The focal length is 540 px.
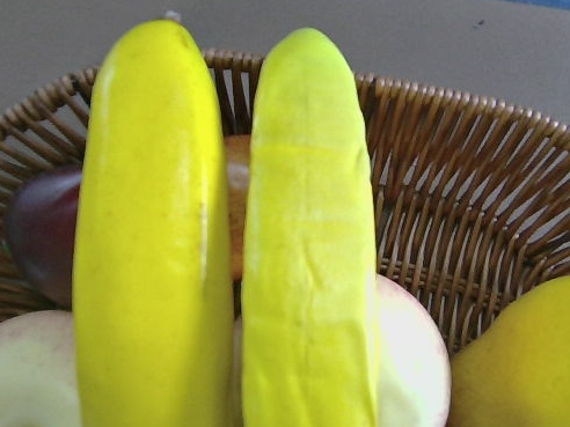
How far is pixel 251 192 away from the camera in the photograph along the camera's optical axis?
0.140 meters

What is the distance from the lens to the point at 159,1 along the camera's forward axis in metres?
0.246

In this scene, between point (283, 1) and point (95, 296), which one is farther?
point (283, 1)

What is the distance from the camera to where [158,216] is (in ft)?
0.447

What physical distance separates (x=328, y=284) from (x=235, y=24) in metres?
0.158

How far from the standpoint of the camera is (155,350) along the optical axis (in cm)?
13.0

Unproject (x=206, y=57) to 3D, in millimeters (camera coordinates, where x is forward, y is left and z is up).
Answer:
(193, 27, 55)

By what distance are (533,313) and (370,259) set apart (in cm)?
8.1

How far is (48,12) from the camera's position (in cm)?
24.9

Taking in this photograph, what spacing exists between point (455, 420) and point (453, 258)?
0.218ft

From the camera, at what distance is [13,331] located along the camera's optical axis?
0.177m

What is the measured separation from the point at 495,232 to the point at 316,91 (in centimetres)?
11.8

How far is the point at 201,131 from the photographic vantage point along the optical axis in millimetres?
148

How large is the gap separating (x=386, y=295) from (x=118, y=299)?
8.2cm

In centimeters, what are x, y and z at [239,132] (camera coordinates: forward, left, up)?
(21.6, 1.8, 3.2)

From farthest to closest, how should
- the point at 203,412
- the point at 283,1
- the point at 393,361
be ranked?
the point at 283,1
the point at 393,361
the point at 203,412

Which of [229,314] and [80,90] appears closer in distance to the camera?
[229,314]

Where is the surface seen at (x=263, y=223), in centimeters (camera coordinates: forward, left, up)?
(13.3, 0.5, -0.3)

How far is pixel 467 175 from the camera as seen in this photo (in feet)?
0.696

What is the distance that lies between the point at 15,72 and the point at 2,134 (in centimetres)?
6.1

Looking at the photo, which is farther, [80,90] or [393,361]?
[80,90]

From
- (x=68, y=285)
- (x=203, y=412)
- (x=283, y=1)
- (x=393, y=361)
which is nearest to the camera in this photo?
(x=203, y=412)

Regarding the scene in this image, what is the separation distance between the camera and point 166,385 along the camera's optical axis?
0.130 m
